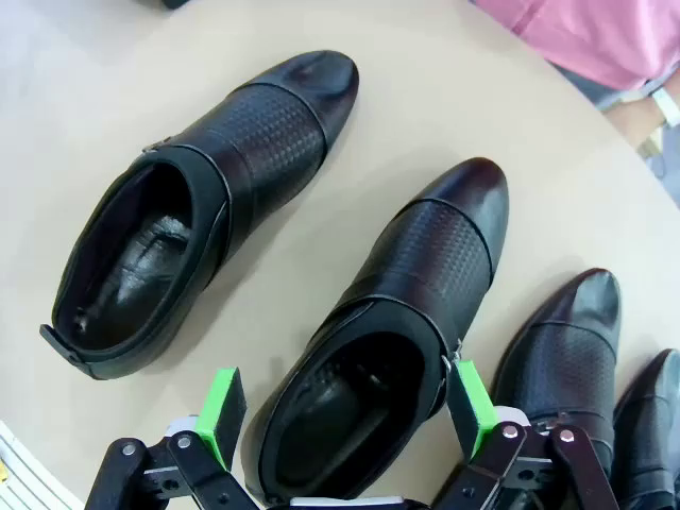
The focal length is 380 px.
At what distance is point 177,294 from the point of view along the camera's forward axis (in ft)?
0.556

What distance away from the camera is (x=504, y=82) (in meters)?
0.316

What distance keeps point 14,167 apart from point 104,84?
4.28 inches

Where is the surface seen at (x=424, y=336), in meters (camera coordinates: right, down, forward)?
(0.038, 0.033, 0.170)

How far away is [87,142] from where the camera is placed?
0.253 metres

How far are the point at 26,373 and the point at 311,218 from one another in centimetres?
25.9

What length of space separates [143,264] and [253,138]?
0.299 ft

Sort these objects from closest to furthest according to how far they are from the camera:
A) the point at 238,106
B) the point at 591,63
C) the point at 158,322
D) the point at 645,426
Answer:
1. the point at 158,322
2. the point at 238,106
3. the point at 645,426
4. the point at 591,63

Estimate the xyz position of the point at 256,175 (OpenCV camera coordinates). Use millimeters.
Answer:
(-46, -48, 205)

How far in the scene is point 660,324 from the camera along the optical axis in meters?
0.308

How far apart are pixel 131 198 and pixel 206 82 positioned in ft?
0.489

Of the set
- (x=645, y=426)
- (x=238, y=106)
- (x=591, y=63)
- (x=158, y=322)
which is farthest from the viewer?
(x=591, y=63)

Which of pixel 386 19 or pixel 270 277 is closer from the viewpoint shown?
pixel 270 277

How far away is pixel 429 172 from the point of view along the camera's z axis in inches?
11.41

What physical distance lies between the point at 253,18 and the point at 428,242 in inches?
9.93

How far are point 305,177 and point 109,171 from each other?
0.506ft

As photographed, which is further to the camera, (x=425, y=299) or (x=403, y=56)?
(x=403, y=56)

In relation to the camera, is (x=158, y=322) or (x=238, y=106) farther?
(x=238, y=106)

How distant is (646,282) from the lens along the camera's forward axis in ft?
1.024

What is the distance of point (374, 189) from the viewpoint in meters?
0.281

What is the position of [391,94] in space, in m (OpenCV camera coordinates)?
(0.042, -0.139, 0.296)

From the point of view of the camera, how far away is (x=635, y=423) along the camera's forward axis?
0.255 metres

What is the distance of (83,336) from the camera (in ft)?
0.524
